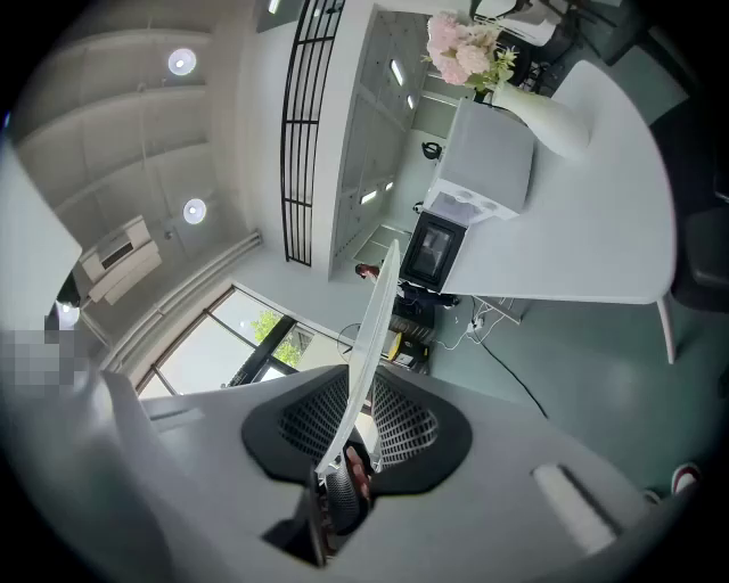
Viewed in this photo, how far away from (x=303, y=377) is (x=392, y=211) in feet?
19.030

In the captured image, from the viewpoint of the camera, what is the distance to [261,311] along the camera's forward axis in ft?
11.038

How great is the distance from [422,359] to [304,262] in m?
3.258

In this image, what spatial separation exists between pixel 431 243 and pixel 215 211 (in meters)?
4.792

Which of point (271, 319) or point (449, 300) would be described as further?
point (271, 319)

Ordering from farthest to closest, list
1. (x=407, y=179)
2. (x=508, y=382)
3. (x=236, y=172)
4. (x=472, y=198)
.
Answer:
(x=407, y=179)
(x=236, y=172)
(x=508, y=382)
(x=472, y=198)

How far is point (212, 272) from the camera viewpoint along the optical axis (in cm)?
300.3

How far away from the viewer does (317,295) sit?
11.500ft

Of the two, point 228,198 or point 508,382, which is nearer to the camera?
point 508,382

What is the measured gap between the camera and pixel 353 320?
10.771 feet

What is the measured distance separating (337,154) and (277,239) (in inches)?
97.35

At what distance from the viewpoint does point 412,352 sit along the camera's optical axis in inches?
106.27

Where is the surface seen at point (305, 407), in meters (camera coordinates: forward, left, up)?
(0.066, 0.026, -0.055)

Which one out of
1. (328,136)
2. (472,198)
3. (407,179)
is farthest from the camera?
(407,179)

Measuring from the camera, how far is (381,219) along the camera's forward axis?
5.474 m

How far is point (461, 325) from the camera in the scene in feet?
6.769

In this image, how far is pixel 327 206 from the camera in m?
2.824

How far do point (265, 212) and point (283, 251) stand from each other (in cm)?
100.5

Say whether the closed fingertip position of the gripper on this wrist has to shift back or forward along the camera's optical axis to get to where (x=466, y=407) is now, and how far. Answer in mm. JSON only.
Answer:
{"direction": "back", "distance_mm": 49}

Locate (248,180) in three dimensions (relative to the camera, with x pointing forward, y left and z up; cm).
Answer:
(304.4, 254.2, 233.8)

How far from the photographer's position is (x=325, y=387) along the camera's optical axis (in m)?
0.080

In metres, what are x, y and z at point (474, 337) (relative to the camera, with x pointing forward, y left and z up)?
(1.667, -1.227, -0.576)

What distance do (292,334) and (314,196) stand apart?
105.11 inches

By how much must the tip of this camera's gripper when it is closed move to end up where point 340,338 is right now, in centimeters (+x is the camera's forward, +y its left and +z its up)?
(300.2, 43.2, -93.9)

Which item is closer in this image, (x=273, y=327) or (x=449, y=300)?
(x=449, y=300)

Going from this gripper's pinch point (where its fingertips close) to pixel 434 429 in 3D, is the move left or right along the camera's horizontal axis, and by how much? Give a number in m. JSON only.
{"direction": "right", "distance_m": 0.034}

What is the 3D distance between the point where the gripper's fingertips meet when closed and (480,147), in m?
0.590
